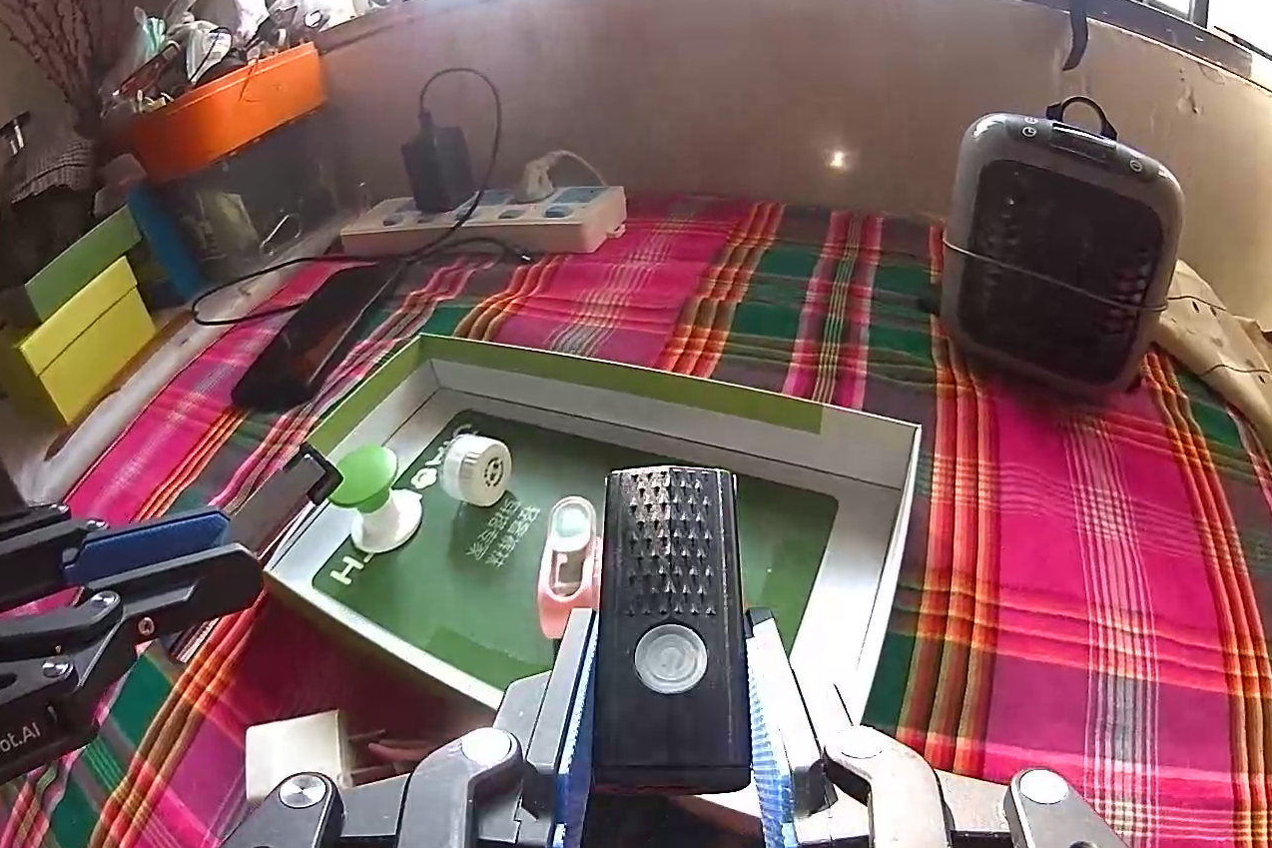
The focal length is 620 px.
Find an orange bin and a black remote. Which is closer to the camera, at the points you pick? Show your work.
Orange bin: pixel (271, 93), depth ≈ 42.4 cm
Black remote: pixel (670, 651), depth ≈ 10.6 cm
Depths: 10.6 < 42.4
Closer to the camera: black remote
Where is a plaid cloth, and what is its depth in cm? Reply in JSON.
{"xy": [1108, 611], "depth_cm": 18.6}
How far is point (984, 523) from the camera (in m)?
0.222
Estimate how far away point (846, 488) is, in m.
0.237
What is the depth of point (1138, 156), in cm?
18.6
